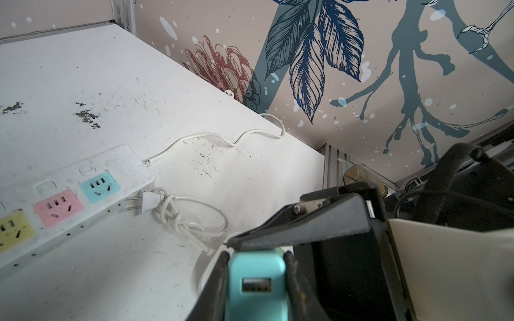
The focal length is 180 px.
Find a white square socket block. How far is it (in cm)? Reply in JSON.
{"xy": [118, 162], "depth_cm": 27.1}
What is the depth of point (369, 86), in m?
0.444
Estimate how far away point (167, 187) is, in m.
0.308
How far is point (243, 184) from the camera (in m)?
0.373
